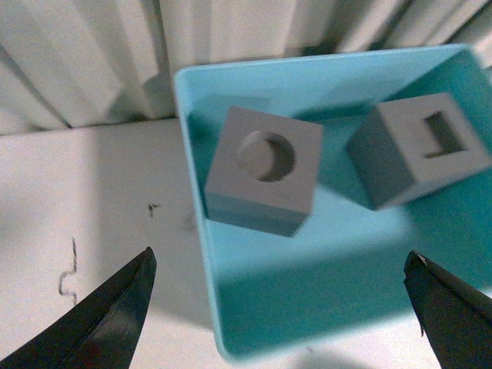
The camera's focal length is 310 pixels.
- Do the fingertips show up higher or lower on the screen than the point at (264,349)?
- Higher
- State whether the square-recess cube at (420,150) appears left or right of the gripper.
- Right
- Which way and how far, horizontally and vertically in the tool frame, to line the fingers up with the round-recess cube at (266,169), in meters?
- 0.009 meters right, 0.048 meters down
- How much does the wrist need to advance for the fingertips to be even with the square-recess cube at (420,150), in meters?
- 0.186 meters
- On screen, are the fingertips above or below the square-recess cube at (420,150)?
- Below
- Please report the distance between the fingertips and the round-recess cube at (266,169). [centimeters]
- 16.7 centimeters
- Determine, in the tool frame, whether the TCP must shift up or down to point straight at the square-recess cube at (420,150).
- Down
